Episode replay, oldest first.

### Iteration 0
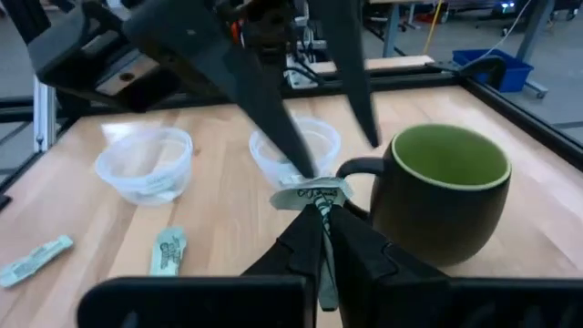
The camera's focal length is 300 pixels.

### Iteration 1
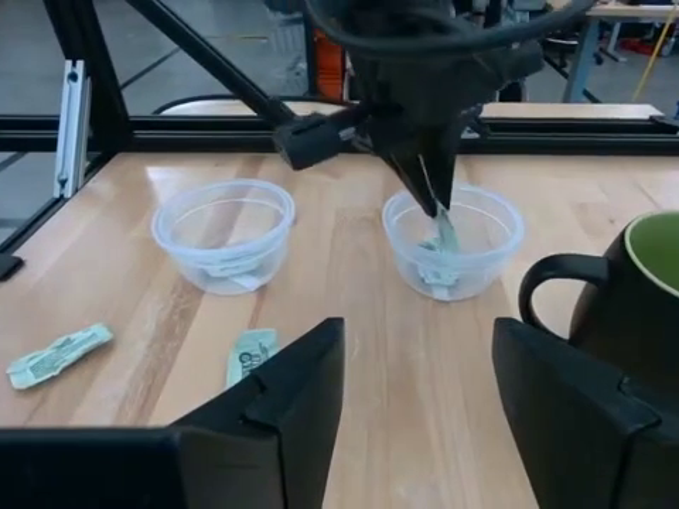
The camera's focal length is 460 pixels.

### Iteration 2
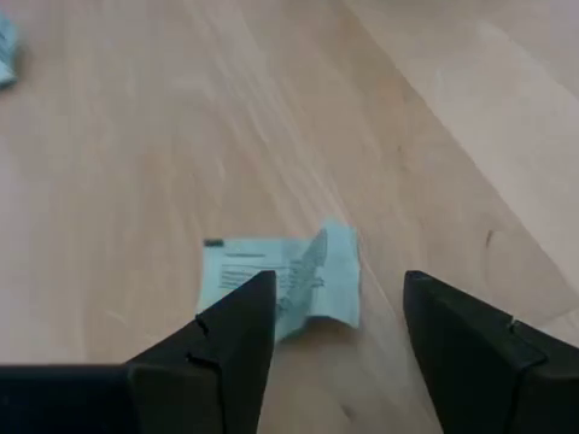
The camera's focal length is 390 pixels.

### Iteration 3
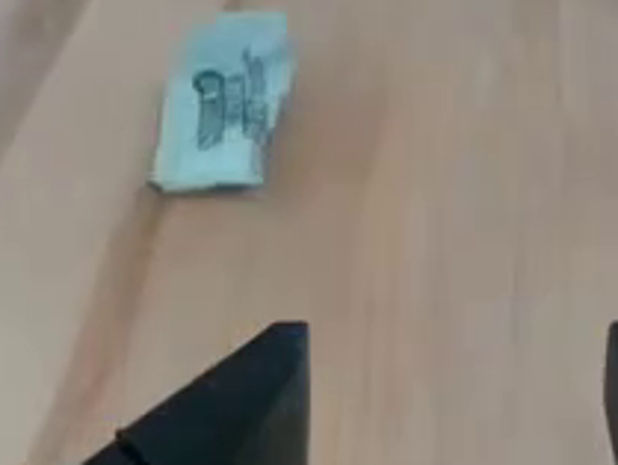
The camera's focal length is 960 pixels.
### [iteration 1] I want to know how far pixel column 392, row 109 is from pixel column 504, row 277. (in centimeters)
about 17.1 cm

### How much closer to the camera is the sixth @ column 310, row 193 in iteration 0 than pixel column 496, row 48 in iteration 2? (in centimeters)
4.4 cm

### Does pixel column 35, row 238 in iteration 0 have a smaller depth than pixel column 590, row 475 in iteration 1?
no

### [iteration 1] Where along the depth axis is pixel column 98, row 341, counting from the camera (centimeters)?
about 31.7 cm

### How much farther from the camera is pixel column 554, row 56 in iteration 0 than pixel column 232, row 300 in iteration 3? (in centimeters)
265.8 cm

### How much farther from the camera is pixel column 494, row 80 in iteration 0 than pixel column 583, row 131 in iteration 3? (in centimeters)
32.1 cm

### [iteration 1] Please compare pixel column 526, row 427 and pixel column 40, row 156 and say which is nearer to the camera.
pixel column 526, row 427

